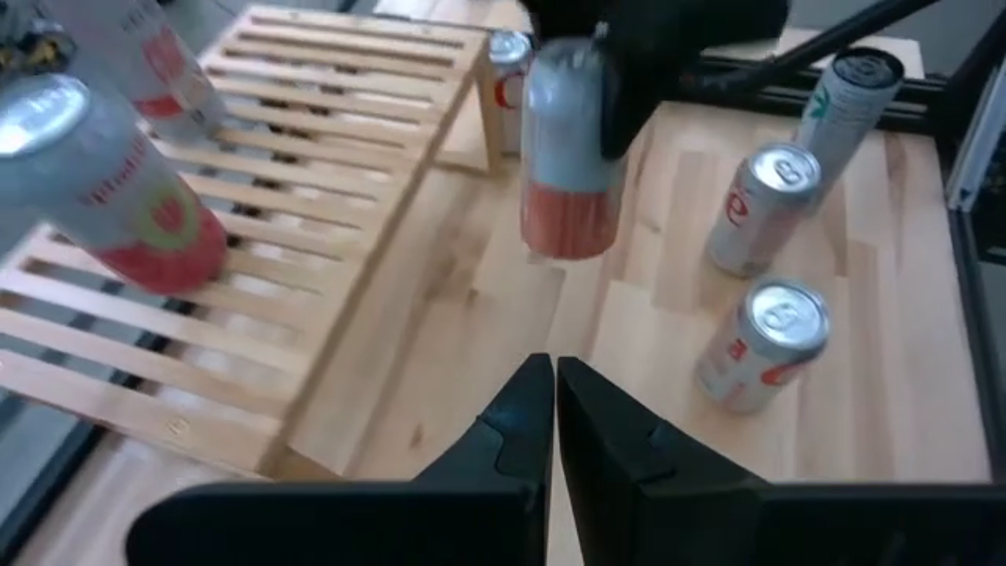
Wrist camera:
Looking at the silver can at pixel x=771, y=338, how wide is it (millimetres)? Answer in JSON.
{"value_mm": 61}
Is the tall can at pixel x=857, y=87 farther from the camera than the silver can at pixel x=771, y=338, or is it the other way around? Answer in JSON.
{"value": "tall can"}
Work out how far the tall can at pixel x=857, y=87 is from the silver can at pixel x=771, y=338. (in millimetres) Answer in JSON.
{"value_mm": 235}
